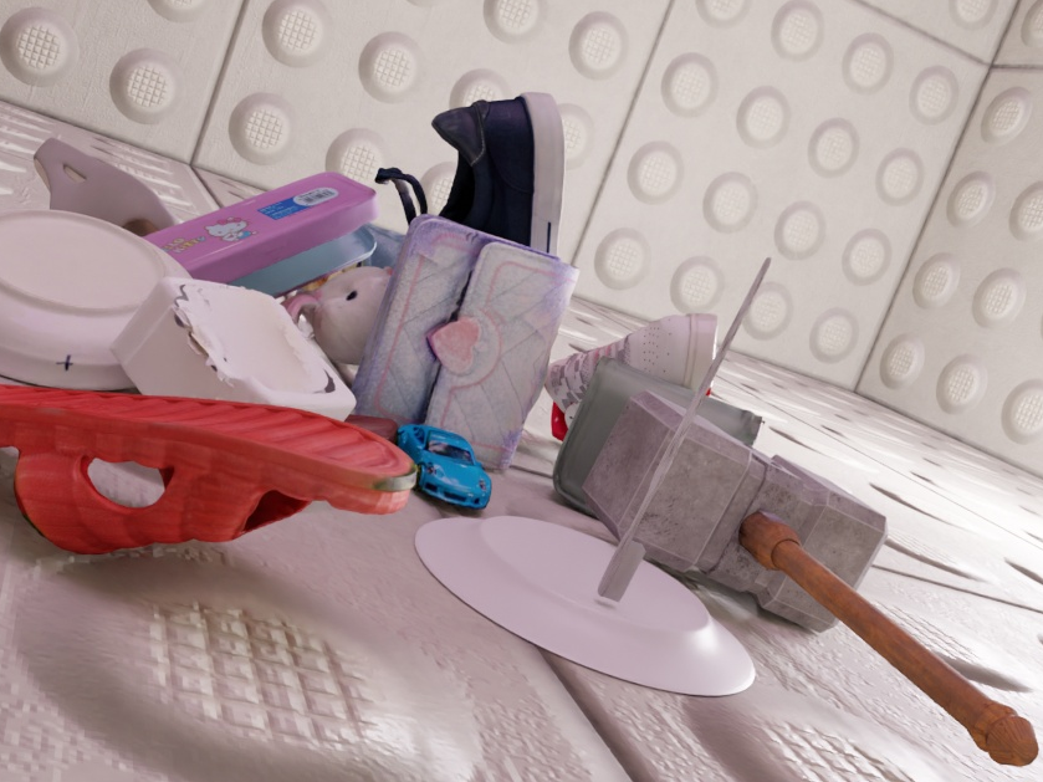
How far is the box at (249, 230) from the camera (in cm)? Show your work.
Endpoints: (177, 263), (375, 192)
Real size ≈ 15.8 cm
Apparent size = √((375 − 177)² + (263 − 192)²) = 210 px
Focal length ≈ 1140 px
Distance = focal length × real size / apparent size = 1140 × 15.8 / 210 = 85.8 cm
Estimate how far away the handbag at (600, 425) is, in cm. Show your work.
Endpoints: (590, 382), (754, 443)
Real size ≈ 12.4 cm
Apparent size = √((754 − 590)² + (443 − 382)²) = 175 px
Distance = focal length × real size / apparent size = 1140 × 12.4 / 175 = 80.8 cm
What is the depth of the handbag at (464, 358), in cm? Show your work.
Endpoints: (559, 258), (485, 467)
Real size ≈ 15.7 cm
Apparent size = √((559 − 485)² + (467 − 258)²) = 222 px
Distance = focal length × real size / apparent size = 1140 × 15.7 / 222 = 80.6 cm
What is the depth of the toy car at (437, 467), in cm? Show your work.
Endpoints: (397, 444), (489, 475)
Real size ≈ 6.1 cm
Apparent size = √((489 − 397)² + (475 − 444)²) = 97 px
Distance = focal length × real size / apparent size = 1140 × 6.1 / 97 = 71.7 cm
